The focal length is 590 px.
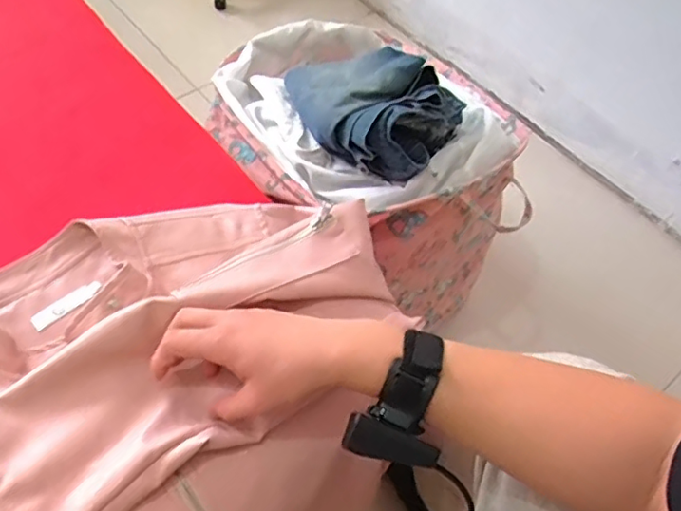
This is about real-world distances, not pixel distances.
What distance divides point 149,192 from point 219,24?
0.98 m

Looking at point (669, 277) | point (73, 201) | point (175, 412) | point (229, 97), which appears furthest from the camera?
point (669, 277)

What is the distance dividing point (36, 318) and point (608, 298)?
1.25m

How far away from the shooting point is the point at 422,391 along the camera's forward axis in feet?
1.41

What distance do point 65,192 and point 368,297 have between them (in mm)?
360

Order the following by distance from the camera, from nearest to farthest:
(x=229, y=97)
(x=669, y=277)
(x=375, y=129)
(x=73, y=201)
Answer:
(x=73, y=201) < (x=375, y=129) < (x=229, y=97) < (x=669, y=277)

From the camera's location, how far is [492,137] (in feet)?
2.70

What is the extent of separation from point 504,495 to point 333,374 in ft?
0.62

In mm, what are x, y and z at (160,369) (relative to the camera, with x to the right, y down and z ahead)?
(-150, 94, 484)

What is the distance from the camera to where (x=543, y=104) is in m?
1.50

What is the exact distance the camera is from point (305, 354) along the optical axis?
0.44 meters

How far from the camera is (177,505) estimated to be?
465 mm

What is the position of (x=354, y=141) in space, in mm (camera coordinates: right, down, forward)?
(18, -145, 754)

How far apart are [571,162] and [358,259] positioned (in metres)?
1.07

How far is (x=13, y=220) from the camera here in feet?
2.05

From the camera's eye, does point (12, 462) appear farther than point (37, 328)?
No

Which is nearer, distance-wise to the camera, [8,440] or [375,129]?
[8,440]

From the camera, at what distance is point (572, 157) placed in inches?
57.94

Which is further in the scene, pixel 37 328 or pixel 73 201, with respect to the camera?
pixel 73 201

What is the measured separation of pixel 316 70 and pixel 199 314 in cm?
52.7

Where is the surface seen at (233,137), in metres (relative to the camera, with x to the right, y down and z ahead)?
(-0.167, -0.184, 0.913)

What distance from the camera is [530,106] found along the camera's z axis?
153.3 cm

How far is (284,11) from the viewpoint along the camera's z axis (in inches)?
72.25
